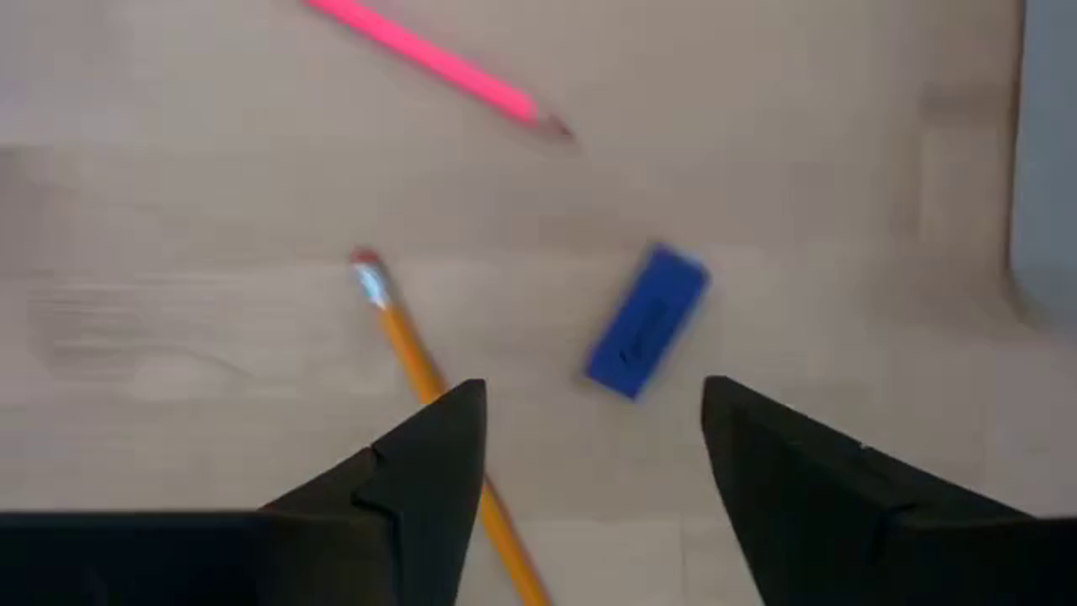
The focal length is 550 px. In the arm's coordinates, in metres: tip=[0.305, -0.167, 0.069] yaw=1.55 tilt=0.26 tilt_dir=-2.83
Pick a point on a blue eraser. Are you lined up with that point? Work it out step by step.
Blue eraser: at (670, 283)
Spot straight below the gripper: (590, 332)
Offset right in the image ≈ 0.027 m
Offset up in the image ≈ 0.018 m
Image right, in the arm's axes = (cos(yaw), sin(yaw)) = (cos(1.55), sin(1.55)) = (0.021, 1.000)
Image up, in the arm's axes = (-sin(yaw), cos(yaw)) = (-1.000, 0.021)
Move = offset right × image right + offset up × image up = 0.027 × (0.021, 1.000) + 0.018 × (-1.000, 0.021) = (-0.017, 0.027) m
Target = tip + move = (0.305, -0.167) + (-0.017, 0.027) = (0.288, -0.140) m
Length of the move = √((-0.017)² + 0.027²) = 0.032 m
Lined up (within 0.02 m)? 0.032 ≥ 0.02, so no
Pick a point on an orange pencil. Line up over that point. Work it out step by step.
Orange pencil: at (522, 571)
Spot straight below the gripper: (590, 332)
Offset right in the image ≈ -0.023 m
Offset up in the image ≈ -0.087 m
Image right, in the arm's axes = (cos(yaw), sin(yaw)) = (cos(1.55), sin(1.55)) = (0.021, 1.000)
Image up, in the arm's axes = (-sin(yaw), cos(yaw)) = (-1.000, 0.021)
Move = offset right × image right + offset up × image up = -0.023 × (0.021, 1.000) + (-0.087) × (-1.000, 0.021) = (0.087, -0.025) m
Target = tip + move = (0.305, -0.167) + (0.087, -0.025) = (0.392, -0.192) m
Length of the move = √(0.087² + (-0.025)²) = 0.091 m
Lined up to begin with (within 0.02 m)? 0.091 ≥ 0.02, so no
